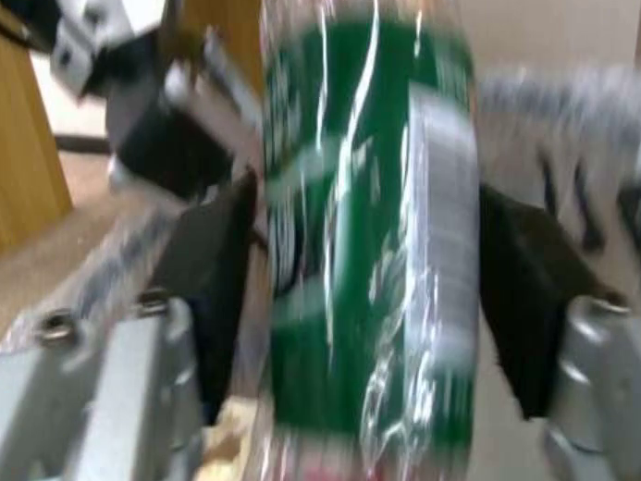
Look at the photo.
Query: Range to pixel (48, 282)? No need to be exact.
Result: about 88 cm
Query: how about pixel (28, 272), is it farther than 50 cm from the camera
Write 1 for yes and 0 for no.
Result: 1
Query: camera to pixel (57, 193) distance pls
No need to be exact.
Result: about 108 cm
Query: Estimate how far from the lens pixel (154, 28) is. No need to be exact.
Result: about 15 cm
